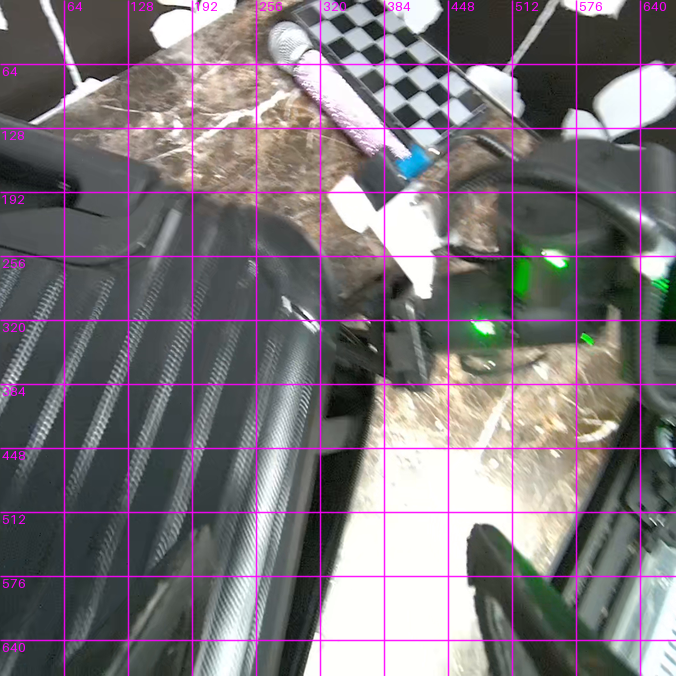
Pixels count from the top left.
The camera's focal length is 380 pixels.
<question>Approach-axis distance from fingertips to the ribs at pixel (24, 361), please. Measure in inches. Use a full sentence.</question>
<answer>Measured along the approach axis, the fingertips are short of the ribs at pixel (24, 361) by 2.8 inches.</answer>
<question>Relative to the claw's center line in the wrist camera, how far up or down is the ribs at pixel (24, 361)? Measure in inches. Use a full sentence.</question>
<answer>For the arm to point straight at the ribs at pixel (24, 361), its up/down shift in the gripper's own frame is 0.3 inches up.</answer>
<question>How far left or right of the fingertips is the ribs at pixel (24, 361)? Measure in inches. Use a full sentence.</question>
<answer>Seen from the wrist camera, the ribs at pixel (24, 361) are offset from the fingertips by 5.0 inches to the left.</answer>
